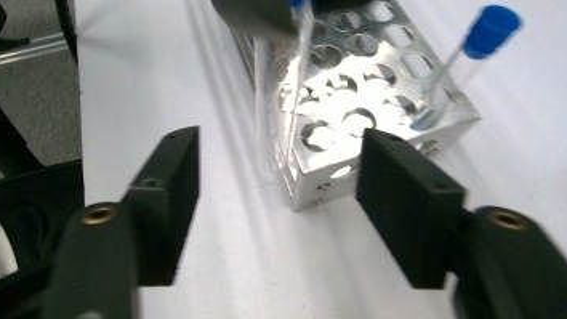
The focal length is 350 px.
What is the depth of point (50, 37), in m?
1.241
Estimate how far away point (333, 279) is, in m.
0.218
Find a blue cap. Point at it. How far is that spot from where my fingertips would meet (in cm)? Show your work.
Where the fingertips would meet: pixel (272, 146), depth ~ 11.2 cm
Blue cap: pixel (498, 23), depth ~ 14.5 cm
Forward = object depth - fingertip depth = 14.5 - 11.2 = 3.3 cm
Right of the fingertips ~ 9.7 cm
Down from the fingertips ~ -5.0 cm
Straight-line distance = sqrt(forward**2 + right**2 + down**2) = sqrt(3.3**2 + 9.7**2 + (-5.0)**2) = 11.4 cm
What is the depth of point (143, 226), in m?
0.074
